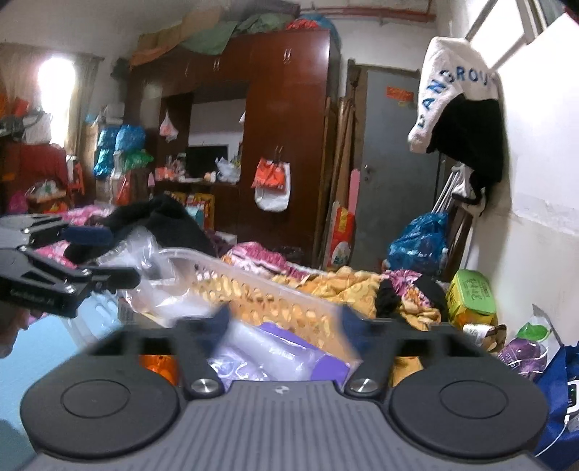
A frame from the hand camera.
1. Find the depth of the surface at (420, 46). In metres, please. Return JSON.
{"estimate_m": 1.99}
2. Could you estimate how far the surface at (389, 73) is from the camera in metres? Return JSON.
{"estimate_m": 2.05}
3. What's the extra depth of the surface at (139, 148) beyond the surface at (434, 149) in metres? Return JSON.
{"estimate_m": 1.66}
